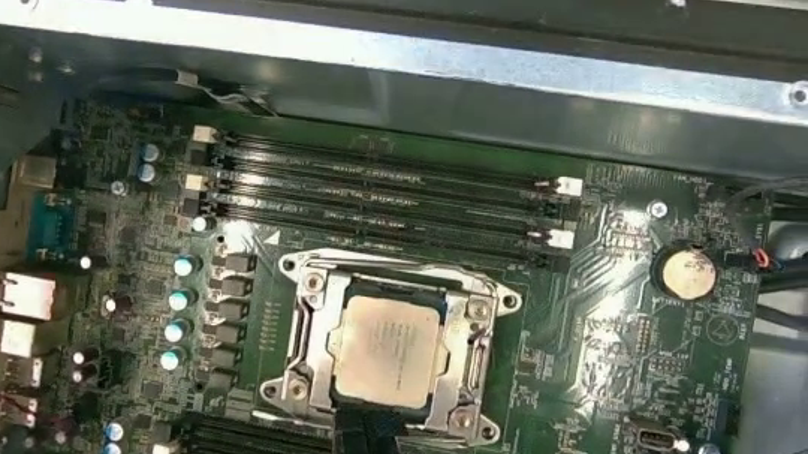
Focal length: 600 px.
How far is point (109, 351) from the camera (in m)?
0.269
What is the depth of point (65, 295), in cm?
25.4
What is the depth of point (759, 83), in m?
0.098
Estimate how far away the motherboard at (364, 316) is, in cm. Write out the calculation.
Actual size ≈ 29.6 cm
Endpoints: (66, 323), (753, 308)
Apparent size = √((753 - 66)² + (323 - 308)²) = 687 px
Distance = focal length · actual size / apparent size = 600 · 29.6 / 687 = 25.9 cm
